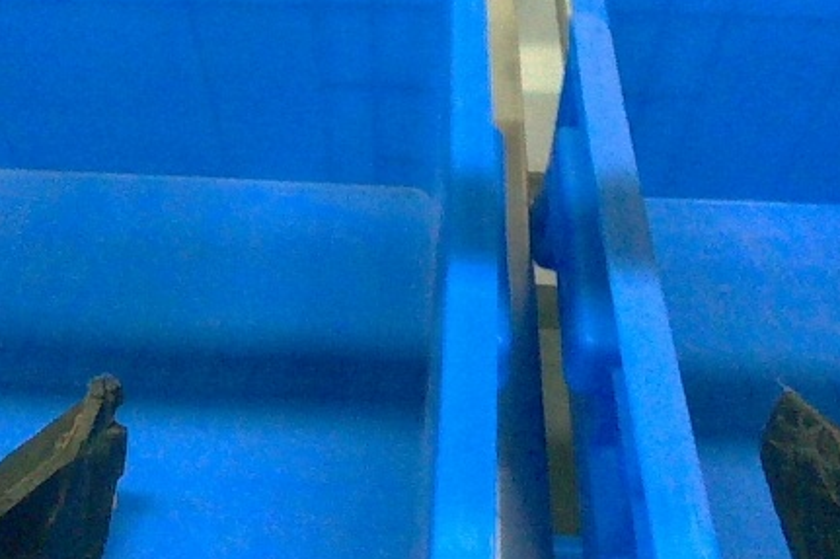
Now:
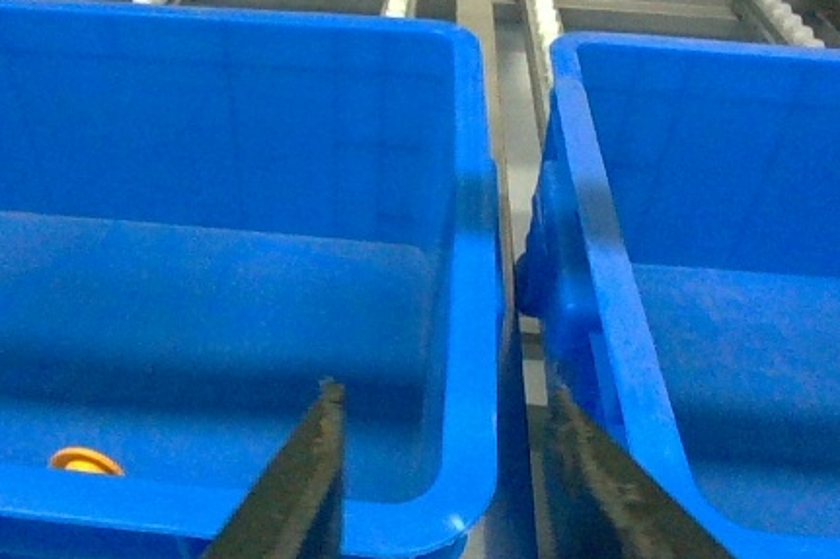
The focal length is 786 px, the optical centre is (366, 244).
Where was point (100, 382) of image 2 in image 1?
[82, 369]
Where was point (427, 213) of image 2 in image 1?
[431, 156]
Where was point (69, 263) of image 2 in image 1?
[42, 228]
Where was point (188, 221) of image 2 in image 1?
[168, 171]
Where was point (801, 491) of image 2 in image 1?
out of view
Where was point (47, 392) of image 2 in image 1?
[27, 383]
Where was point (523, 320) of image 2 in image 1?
[540, 275]
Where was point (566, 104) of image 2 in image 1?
[587, 54]
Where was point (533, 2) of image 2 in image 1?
out of view
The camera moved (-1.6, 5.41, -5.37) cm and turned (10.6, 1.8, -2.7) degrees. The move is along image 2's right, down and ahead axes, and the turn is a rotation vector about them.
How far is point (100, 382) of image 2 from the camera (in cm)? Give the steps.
Same point in image 1: (82, 369)
Lens distortion: small
With the camera's turn undone = (82, 369) rotated by (-10.6, -1.8, 2.7) degrees = (30, 512)
Disparity in y = 512 - 382 = 130 px
Pixels from centre = 512 - 244 = 268 px
Depth = (focal length * move down - pixels from centre * move ahead) / disparity = (786 * 5.41 - 268 * (-5.37)) / 130 = (4252.26 - (-1439.16)) / 130 = 5691.42 / 130 = 43.8 cm
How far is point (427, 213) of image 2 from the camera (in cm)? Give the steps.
Same point in image 1: (431, 156)
Lens distortion: small
With the camera's turn undone = (431, 156) rotated by (-10.6, -1.8, 2.7) degrees = (407, 304)
Disparity in y = 304 - 213 = 91 px
Pixels from centre = 304 - 244 = 60 px
Depth = (focal length * move down - pixels from centre * move ahead) / disparity = (786 * 5.41 - 60 * (-5.37)) / 91 = (4252.26 - (-322.2)) / 91 = 4574.46 / 91 = 50.3 cm
